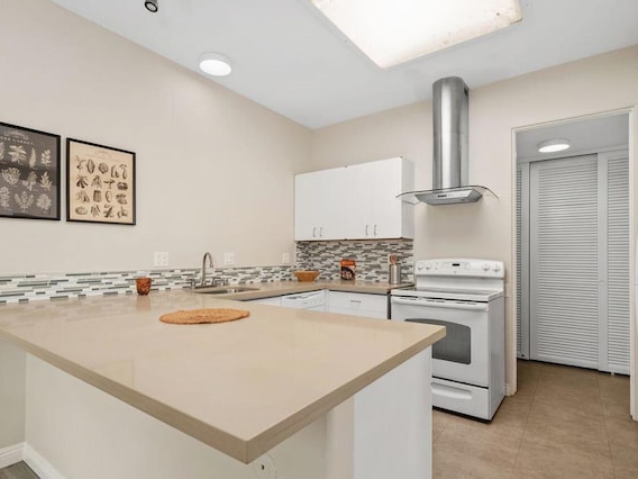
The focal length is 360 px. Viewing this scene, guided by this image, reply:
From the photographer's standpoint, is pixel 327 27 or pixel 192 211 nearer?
pixel 327 27

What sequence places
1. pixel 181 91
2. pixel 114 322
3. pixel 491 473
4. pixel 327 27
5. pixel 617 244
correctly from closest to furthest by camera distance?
1. pixel 114 322
2. pixel 491 473
3. pixel 327 27
4. pixel 181 91
5. pixel 617 244

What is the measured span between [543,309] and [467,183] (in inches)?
69.4

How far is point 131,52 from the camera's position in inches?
97.8

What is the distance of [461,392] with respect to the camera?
2.59 meters

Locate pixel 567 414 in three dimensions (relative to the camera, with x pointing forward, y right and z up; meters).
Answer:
(2.59, 1.76, -1.24)

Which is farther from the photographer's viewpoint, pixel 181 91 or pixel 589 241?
pixel 589 241

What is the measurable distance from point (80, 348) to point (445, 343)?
2.37m

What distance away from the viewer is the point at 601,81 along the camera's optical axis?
2.70m

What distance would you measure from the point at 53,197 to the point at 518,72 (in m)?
3.46

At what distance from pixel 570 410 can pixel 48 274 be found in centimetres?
357

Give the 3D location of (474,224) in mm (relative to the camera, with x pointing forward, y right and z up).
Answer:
(3180, 1355, 133)

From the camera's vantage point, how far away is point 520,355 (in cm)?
399

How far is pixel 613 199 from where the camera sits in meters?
3.50

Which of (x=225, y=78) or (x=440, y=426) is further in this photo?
(x=225, y=78)

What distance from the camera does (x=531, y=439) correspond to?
225cm

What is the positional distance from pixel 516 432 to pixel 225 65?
10.4 ft

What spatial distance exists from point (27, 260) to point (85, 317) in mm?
851

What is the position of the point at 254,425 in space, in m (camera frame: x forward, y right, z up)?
(0.56, -0.10, -0.29)

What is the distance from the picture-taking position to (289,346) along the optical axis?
1.01 metres

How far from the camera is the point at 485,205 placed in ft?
10.3

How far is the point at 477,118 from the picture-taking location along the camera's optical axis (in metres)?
3.19

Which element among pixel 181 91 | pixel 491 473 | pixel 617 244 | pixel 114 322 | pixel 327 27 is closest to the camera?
pixel 114 322
